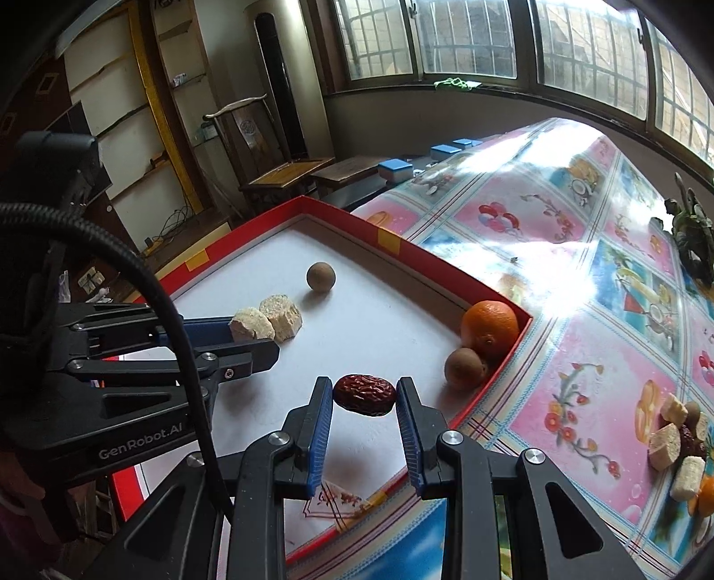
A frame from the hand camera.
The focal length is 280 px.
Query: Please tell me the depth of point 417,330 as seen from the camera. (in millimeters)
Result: 178 mm.
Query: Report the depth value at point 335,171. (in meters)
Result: 1.231 m.
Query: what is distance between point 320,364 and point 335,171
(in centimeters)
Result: 130.7 cm.
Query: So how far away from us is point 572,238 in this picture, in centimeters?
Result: 22.7 cm.
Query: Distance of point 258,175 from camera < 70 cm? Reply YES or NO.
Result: NO.
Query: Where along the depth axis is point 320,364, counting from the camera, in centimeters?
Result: 16.8 cm.
